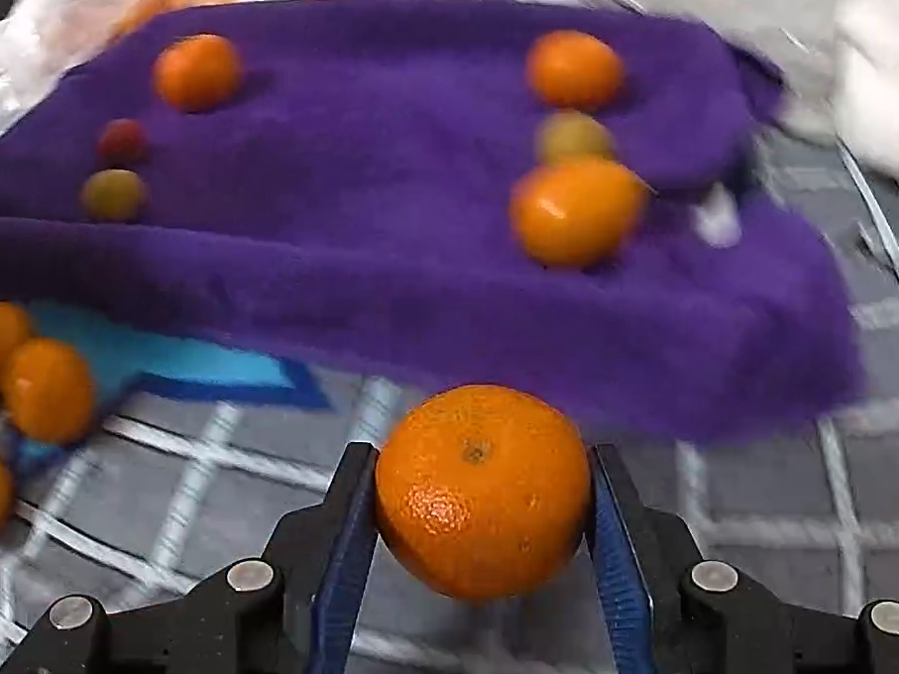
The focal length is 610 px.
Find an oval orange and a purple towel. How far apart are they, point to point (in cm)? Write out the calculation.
Oval orange: pixel (483, 473), depth: about 9.9 cm
Purple towel: pixel (323, 218), depth: about 21.5 cm
Offset across the image: about 8.3 cm
Depth offset = 21.5 - 9.9 = 11.6 cm
Total distance = sqrt(offset across the image^2 + depth offset^2) = sqrt(8.3^2 + 11.6^2) = 14.3 cm
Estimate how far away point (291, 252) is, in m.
0.154
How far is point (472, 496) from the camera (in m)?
0.097
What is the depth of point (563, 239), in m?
0.180
